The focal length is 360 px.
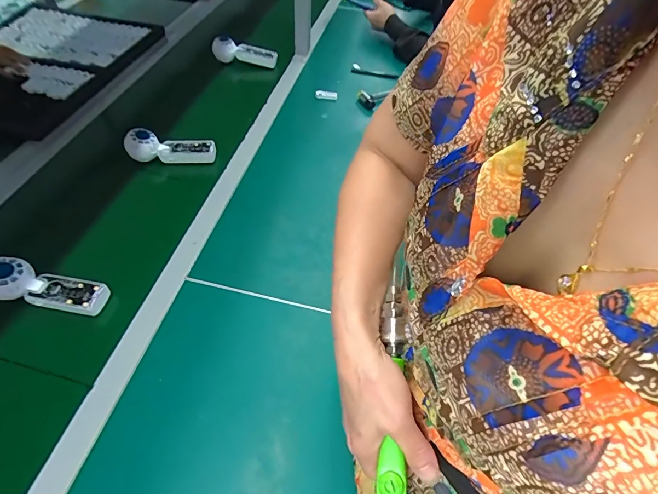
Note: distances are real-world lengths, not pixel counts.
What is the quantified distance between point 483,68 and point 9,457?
668mm

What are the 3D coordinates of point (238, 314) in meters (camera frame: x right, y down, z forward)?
(-0.142, 0.106, 0.570)

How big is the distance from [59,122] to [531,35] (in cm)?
104.5

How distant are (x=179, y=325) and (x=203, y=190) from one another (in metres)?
0.35

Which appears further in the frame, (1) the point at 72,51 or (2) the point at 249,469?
(1) the point at 72,51

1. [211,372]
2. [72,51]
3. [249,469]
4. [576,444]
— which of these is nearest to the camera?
[576,444]

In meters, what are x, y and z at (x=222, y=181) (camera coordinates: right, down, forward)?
(-0.214, -0.132, 0.734)

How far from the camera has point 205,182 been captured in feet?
2.59

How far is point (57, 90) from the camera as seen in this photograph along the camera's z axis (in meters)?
0.91

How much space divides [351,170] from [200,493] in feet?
1.35

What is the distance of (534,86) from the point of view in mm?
165

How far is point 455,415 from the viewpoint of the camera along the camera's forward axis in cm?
18.2

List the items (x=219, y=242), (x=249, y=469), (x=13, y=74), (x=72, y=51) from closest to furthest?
1. (x=249, y=469)
2. (x=219, y=242)
3. (x=13, y=74)
4. (x=72, y=51)

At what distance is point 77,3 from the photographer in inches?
53.85

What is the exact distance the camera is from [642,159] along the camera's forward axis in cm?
14.1

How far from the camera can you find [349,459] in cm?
46.0

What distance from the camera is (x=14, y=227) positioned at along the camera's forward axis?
76.9 centimetres

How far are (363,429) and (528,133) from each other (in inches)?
8.79

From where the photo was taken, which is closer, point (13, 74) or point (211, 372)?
point (211, 372)

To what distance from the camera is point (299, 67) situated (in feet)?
3.44

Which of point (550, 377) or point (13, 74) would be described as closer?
point (550, 377)

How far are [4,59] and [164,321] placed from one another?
92.9 cm

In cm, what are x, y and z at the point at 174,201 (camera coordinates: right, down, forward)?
(-32.7, -9.6, 77.4)
